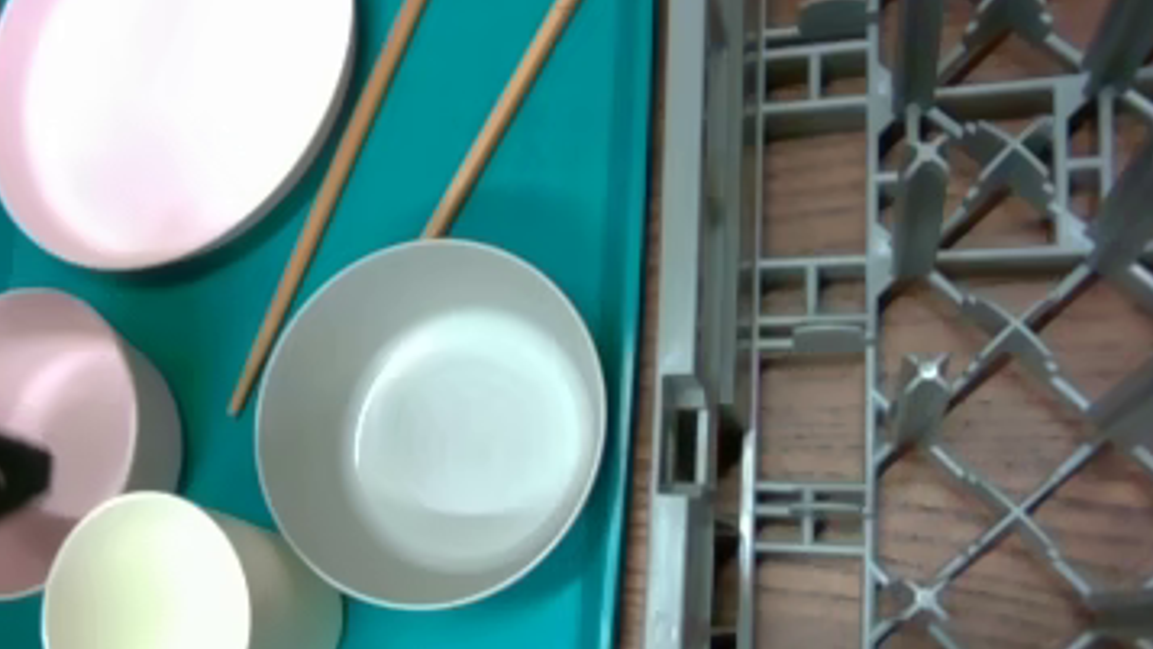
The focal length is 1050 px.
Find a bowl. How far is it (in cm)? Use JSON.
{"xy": [434, 376], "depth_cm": 37.9}
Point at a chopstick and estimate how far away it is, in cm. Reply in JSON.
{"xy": [369, 101], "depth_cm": 40.5}
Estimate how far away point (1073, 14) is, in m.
0.317
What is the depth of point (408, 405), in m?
0.381
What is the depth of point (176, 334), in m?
0.433
